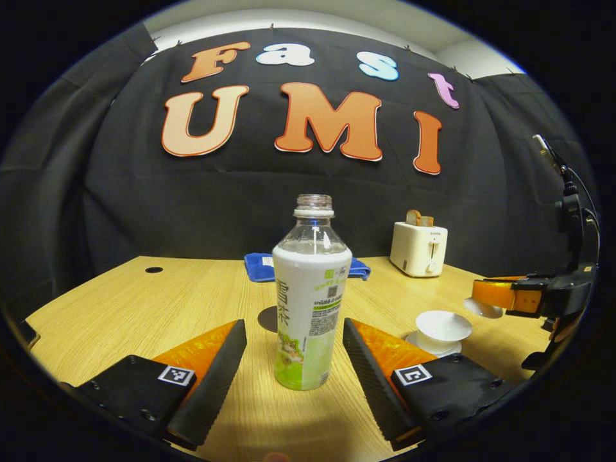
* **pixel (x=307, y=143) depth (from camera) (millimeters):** 586
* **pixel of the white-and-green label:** (x=309, y=301)
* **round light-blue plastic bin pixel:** Round light-blue plastic bin not visible
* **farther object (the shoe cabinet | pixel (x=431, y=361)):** Not in frame
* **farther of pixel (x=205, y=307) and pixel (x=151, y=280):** pixel (x=151, y=280)
